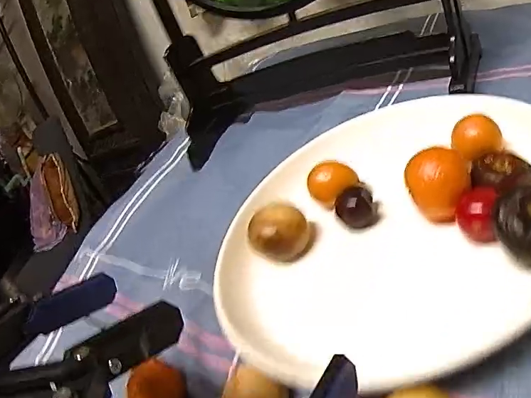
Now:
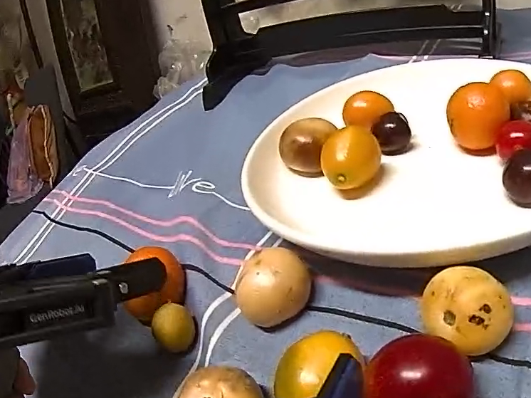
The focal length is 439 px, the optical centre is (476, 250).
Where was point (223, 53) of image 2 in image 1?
[199, 109]
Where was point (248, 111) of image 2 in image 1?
[230, 176]
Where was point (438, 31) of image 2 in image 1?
[408, 59]
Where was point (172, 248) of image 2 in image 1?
[168, 356]
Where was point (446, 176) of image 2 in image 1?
[412, 254]
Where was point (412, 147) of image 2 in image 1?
[379, 218]
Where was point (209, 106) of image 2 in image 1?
[196, 166]
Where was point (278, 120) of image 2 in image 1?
[245, 206]
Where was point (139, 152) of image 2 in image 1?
[135, 229]
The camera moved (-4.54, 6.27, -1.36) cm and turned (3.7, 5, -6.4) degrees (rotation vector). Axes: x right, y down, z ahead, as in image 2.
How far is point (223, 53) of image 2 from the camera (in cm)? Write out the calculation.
Same point in image 1: (199, 109)
Lens distortion: too large to triangulate
Depth by eye ≈ 45.0 cm
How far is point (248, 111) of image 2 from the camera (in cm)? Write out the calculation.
Same point in image 1: (230, 176)
Lens distortion: too large to triangulate
Depth by eye ≈ 38.6 cm
